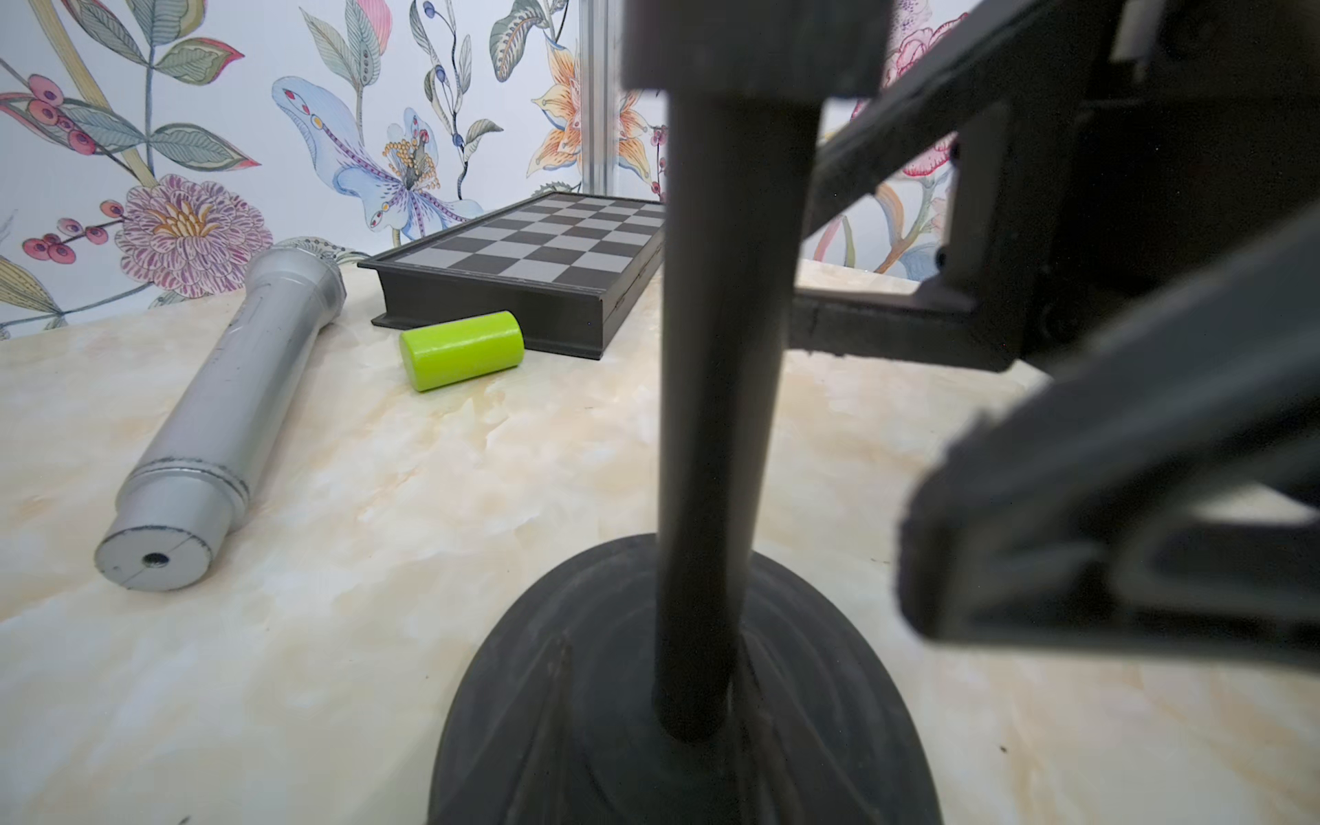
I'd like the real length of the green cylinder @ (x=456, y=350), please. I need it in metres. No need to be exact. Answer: 0.06 metres
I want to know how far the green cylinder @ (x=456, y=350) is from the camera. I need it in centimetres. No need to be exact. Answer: 24 centimetres
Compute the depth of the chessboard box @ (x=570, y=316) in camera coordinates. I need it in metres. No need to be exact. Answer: 0.28 metres
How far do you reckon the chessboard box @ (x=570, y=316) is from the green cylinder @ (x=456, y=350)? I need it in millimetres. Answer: 70 millimetres
